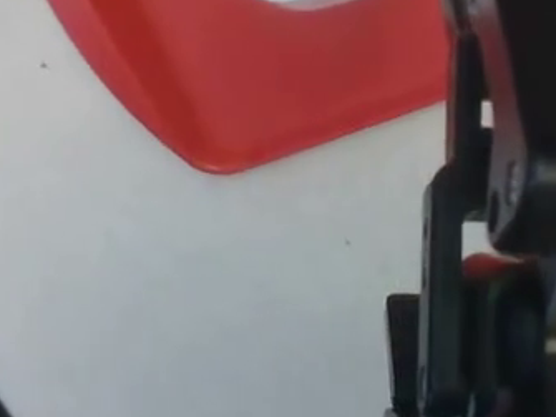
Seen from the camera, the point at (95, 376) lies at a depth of 69.8cm.
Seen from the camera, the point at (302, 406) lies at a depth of 67.0cm.
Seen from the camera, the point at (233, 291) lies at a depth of 64.4cm.
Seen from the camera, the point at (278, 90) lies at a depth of 57.6cm.
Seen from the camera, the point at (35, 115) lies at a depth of 62.2cm.
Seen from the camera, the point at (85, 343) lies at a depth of 68.7cm.
